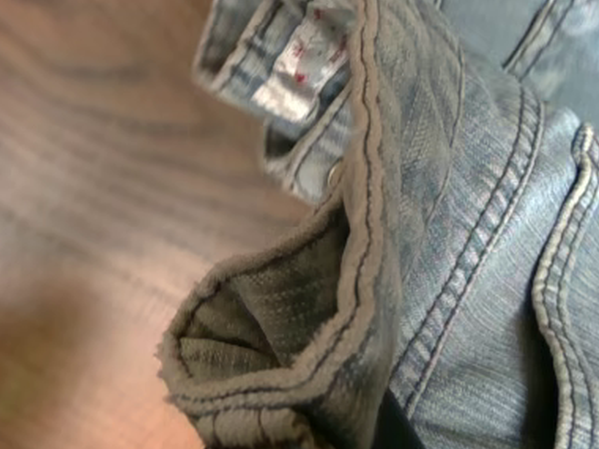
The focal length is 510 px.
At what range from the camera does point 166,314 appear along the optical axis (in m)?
0.228

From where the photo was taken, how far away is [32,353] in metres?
0.231

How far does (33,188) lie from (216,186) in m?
0.070

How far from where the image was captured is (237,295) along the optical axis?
3.58 inches

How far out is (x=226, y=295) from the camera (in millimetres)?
91

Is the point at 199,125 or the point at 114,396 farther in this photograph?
the point at 114,396

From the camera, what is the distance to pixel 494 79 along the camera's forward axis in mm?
186

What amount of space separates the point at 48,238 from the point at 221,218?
7.0 centimetres

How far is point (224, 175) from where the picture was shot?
0.665ft

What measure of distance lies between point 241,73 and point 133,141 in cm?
5.4

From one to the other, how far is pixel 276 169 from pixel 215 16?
2.33 inches

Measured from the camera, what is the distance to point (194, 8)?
6.94 inches

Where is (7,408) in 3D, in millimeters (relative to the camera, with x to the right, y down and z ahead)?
(-136, 86, 243)

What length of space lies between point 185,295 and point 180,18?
4.46 inches

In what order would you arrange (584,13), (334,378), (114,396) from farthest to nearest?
(114,396) → (584,13) → (334,378)

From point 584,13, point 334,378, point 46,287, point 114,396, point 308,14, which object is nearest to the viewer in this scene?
point 334,378

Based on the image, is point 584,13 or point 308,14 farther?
point 584,13

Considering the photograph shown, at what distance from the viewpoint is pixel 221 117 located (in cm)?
19.3

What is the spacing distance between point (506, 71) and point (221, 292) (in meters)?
0.152

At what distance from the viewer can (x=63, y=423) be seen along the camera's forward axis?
25.0cm

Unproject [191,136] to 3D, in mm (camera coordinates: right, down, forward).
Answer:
(-41, -34, 195)

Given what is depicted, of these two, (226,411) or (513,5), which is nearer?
(226,411)

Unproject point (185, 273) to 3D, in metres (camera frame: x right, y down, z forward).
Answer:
(-0.048, 0.021, 0.220)
